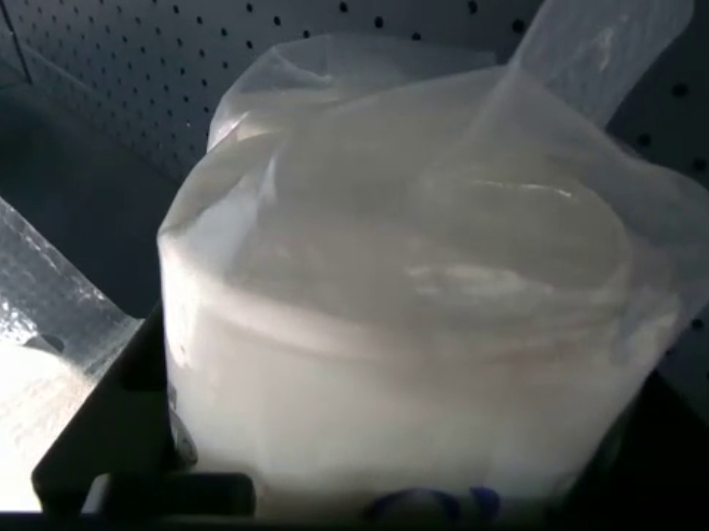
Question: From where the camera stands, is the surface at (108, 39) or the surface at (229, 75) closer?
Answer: The surface at (229, 75).

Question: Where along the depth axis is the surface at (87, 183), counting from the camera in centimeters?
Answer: 50.1 cm.

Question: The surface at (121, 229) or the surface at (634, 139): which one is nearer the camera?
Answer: The surface at (634, 139).

